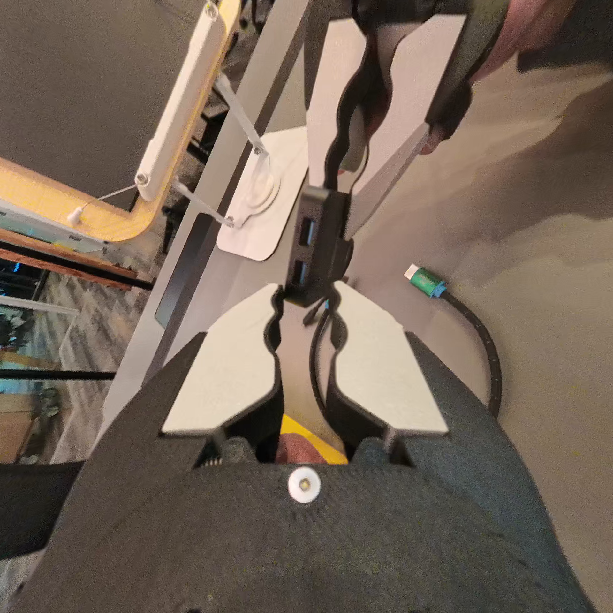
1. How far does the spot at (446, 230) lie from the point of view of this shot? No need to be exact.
25 centimetres
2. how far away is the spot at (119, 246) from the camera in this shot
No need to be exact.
306 centimetres
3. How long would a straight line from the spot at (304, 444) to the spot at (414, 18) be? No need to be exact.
20 centimetres
